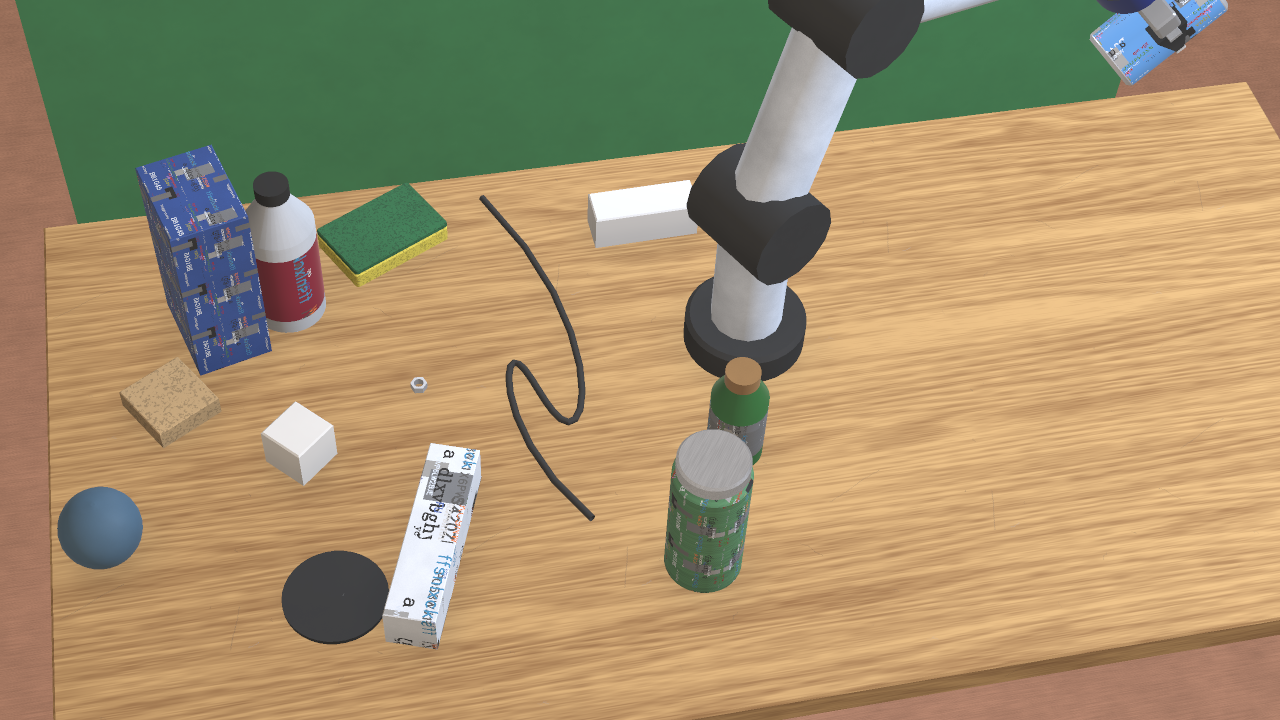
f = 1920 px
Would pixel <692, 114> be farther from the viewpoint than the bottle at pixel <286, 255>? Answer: yep
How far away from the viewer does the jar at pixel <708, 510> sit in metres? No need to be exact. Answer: The camera is 1.5 meters from the jar at pixel <708, 510>.
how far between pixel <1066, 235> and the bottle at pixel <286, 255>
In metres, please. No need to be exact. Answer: Just about 0.7 meters.
